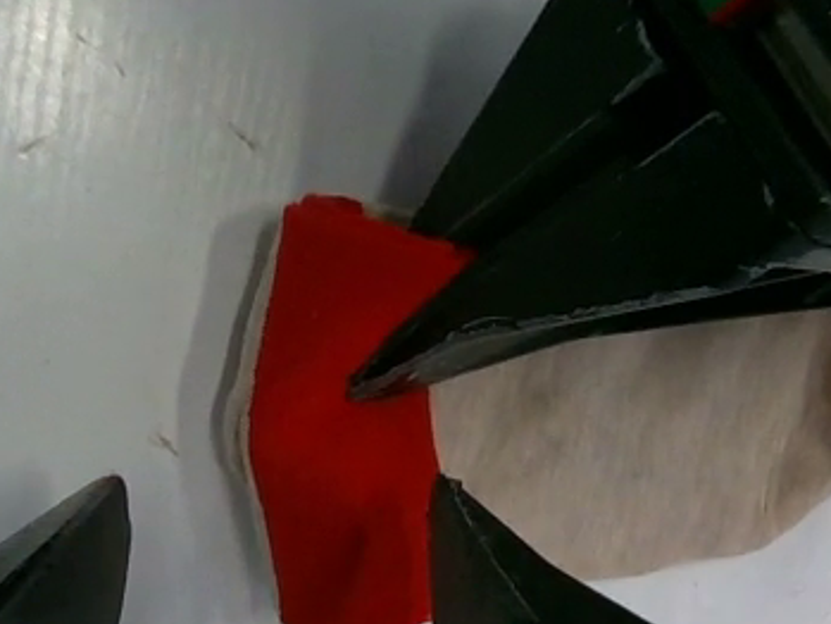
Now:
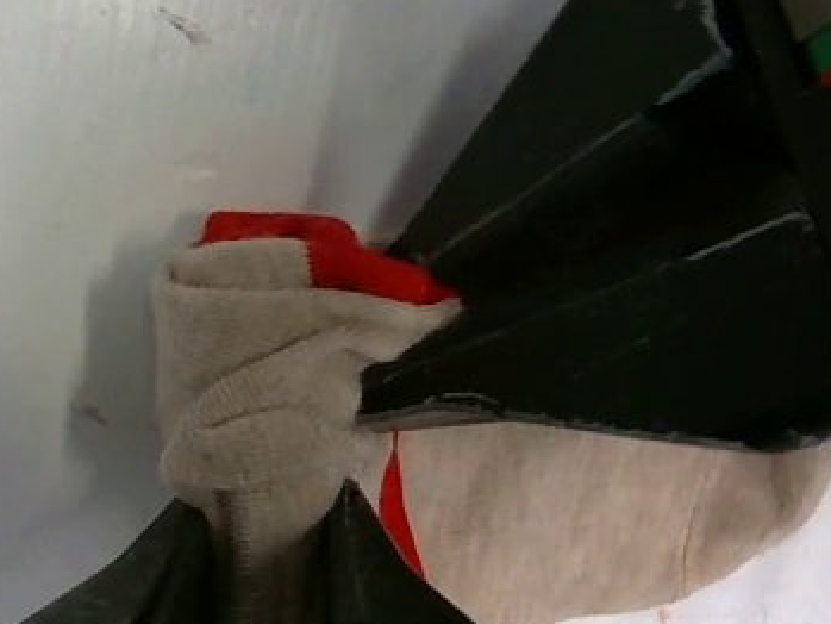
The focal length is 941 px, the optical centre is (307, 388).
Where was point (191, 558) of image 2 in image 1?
on the gripper
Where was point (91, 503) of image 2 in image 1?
[162, 523]
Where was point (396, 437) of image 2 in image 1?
moved
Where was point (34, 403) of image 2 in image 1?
[122, 434]
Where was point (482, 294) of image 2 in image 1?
moved
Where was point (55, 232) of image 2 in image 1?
[145, 292]
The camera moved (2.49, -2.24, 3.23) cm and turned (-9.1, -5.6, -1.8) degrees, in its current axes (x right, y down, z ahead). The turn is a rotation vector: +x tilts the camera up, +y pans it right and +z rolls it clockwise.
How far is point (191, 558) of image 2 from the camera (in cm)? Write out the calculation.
Same point in image 1: it moves with the camera, so can't triangulate
Estimated depth ≈ 11.3 cm
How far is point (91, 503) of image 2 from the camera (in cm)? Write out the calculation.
Same point in image 1: (162, 523)
Lens distortion: small
With the camera's turn undone = (162, 523) rotated by (9.1, 5.6, 1.8) degrees = (254, 369)
Parallax in x = 254 - 91 = 163 px
Pixels from centre = 254 - 307 = -53 px
Depth = (focal length × move right - pixels from centre × move ahead) / parallax = (941 × 2.49 - (-53) × 3.23) / 163 = (2343.09 - (-171.19)) / 163 = 2514.28 / 163 = 15.4 cm
